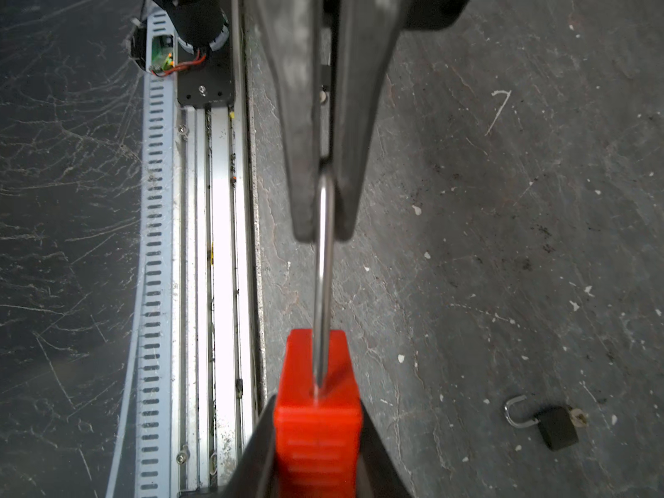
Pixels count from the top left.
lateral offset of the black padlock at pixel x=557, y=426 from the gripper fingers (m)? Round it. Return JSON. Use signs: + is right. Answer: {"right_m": 0.25}
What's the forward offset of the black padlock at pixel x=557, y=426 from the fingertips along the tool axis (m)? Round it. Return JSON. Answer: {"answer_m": 0.11}
